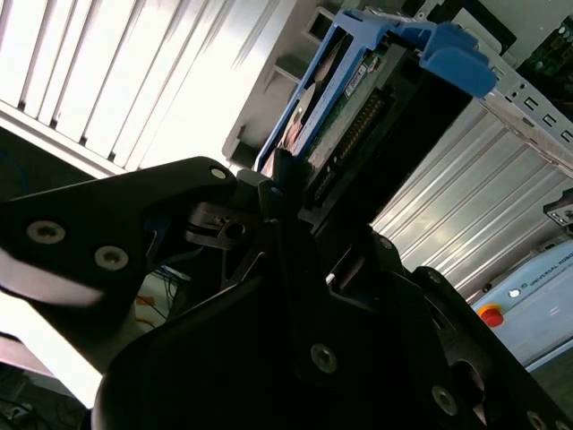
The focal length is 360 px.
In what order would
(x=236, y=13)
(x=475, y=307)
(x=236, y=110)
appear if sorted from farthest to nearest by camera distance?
(x=475, y=307) → (x=236, y=110) → (x=236, y=13)

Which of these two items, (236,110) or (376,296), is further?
(236,110)

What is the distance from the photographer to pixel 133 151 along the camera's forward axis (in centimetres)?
47.5

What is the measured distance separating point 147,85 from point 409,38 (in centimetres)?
38.9

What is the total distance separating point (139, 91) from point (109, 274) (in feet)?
1.393

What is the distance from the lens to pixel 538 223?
0.517 meters

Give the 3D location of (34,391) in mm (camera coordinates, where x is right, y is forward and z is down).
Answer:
(-1578, 2200, 1118)

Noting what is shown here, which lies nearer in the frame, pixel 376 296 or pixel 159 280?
pixel 376 296

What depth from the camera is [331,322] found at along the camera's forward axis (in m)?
0.077

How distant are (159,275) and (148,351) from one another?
4.972 ft

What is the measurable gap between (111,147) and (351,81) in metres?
0.424

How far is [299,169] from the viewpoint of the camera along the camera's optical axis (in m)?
0.150

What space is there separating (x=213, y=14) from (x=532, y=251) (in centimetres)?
54.1

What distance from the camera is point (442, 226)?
523 millimetres

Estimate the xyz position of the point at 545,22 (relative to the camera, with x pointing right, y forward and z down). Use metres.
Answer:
(0.180, 0.243, -0.132)

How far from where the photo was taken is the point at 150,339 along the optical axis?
0.205 feet

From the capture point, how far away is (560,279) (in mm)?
523

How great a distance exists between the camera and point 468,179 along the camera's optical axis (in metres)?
0.482

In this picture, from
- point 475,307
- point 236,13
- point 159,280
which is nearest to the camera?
point 236,13

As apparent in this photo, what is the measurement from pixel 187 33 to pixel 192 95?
2.71 inches

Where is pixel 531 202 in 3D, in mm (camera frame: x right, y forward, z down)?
(348, 497, -15)

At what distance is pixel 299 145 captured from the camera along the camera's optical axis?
162 millimetres
